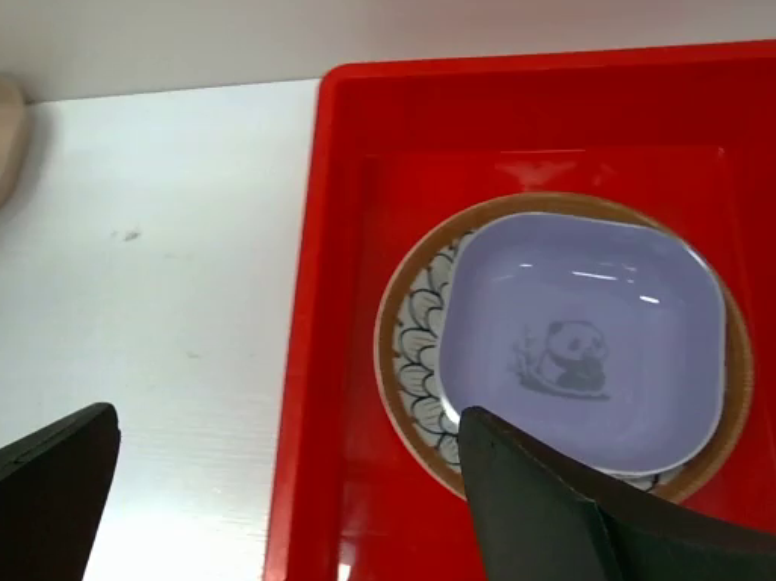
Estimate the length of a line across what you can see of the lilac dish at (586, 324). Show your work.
True span ≈ 14.6 cm
Edges: (444, 317), (723, 367)
Span in pixels = √((723 − 444)² + (367 − 317)²) = 283 px
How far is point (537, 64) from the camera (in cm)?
36.8
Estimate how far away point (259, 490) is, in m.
0.379
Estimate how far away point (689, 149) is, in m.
0.407
